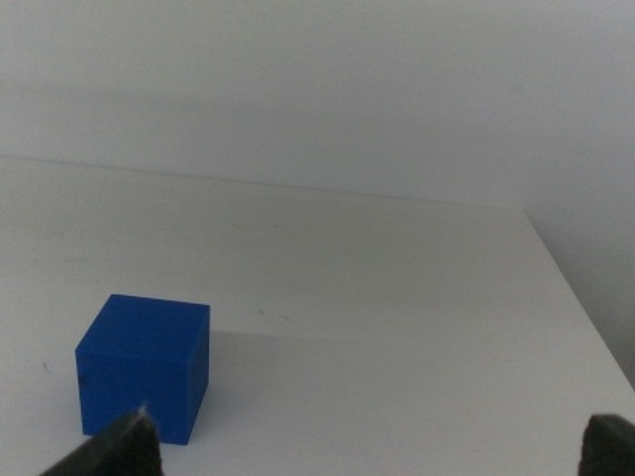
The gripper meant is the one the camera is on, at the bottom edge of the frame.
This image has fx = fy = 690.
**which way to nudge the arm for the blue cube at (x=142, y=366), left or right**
left

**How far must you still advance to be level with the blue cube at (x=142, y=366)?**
7.1 in

